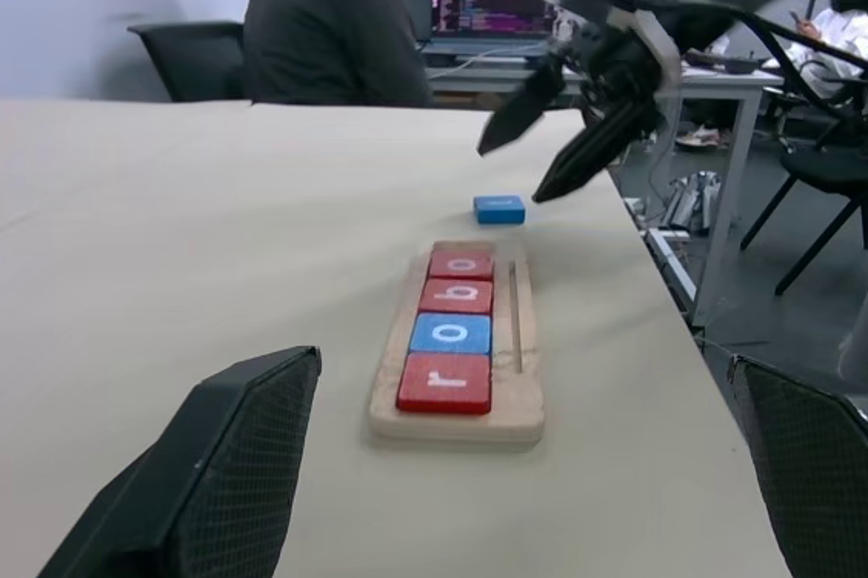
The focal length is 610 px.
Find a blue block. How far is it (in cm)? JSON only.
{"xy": [440, 331], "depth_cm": 23.3}
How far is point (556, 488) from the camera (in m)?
0.18
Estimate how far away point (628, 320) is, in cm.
26.8
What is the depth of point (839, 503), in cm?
7.2
